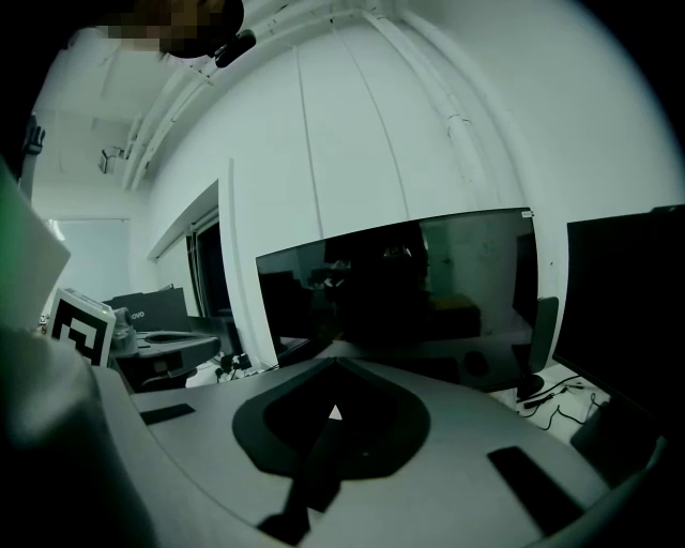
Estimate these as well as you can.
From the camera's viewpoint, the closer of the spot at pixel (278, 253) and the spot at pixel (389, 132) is the spot at pixel (278, 253).
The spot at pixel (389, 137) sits 45 cm from the camera.
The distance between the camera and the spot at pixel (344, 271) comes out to 32 cm.
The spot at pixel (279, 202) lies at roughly 60 cm from the camera.
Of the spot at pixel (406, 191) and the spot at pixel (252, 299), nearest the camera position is the spot at pixel (406, 191).
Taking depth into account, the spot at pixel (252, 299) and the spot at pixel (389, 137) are 88 cm apart.
